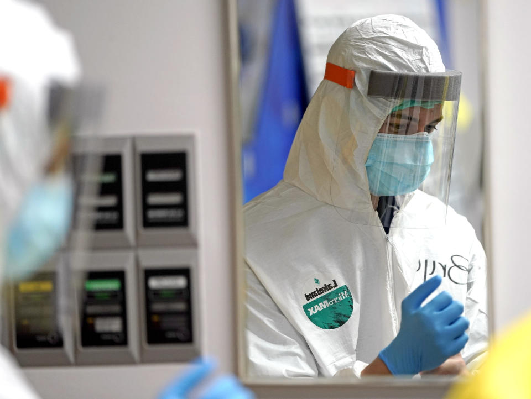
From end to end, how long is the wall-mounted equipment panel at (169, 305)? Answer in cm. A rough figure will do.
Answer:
12
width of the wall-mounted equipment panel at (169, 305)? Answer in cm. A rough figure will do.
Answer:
6
